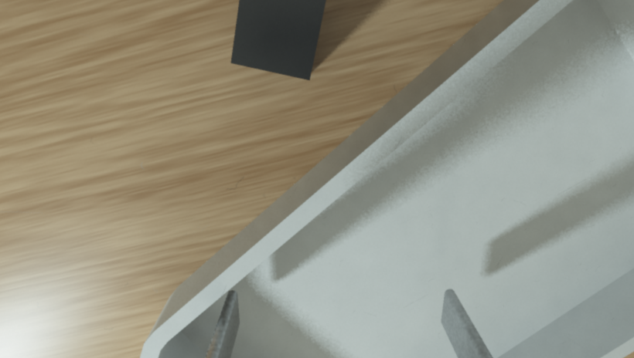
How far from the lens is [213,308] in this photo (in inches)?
5.98

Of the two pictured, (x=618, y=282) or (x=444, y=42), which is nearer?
(x=444, y=42)

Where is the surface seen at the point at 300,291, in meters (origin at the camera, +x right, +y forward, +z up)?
(-0.006, 0.150, -0.044)

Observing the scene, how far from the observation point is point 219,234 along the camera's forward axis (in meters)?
0.145

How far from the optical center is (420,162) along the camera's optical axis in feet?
0.440

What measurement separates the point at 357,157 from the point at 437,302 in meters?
0.080

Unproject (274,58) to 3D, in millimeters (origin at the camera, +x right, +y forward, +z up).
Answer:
(-12, 104, 33)

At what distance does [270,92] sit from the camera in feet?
0.420

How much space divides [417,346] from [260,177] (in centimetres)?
9.7

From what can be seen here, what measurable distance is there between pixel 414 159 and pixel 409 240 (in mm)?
32

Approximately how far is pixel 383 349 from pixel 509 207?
0.254 ft

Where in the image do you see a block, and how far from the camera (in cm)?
(278, 32), 10.2 cm

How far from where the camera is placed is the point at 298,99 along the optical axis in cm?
12.9

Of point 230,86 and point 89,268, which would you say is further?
point 89,268

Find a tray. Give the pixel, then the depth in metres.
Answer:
(458,211), 0.141 metres

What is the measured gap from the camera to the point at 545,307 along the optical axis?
0.511 feet

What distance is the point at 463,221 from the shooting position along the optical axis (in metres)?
0.142

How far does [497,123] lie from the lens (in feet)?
0.428
